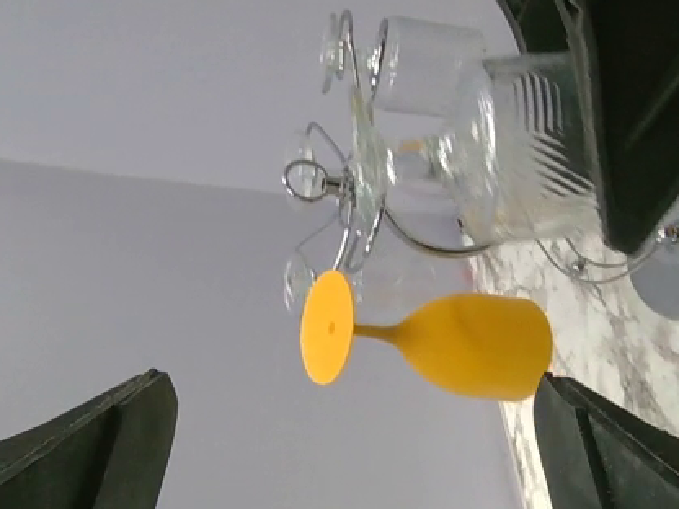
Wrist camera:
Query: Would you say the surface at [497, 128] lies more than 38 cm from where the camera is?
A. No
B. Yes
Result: A.
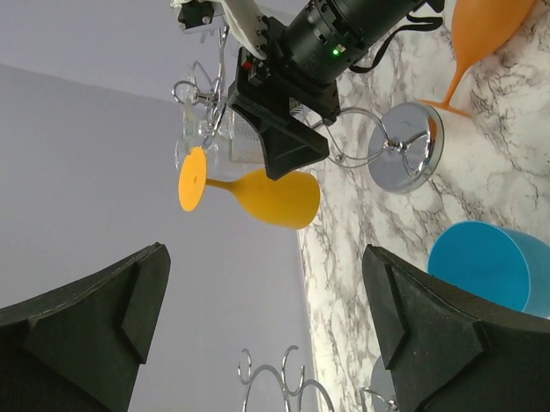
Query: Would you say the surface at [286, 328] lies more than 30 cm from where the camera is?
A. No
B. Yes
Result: B.
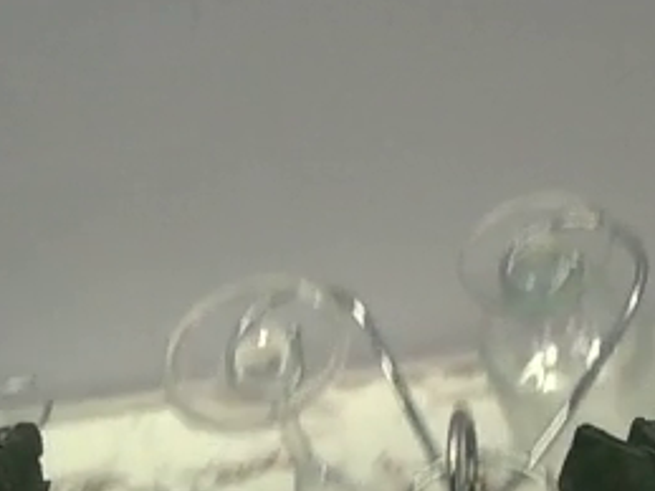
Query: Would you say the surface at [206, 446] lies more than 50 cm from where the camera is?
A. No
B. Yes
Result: B.
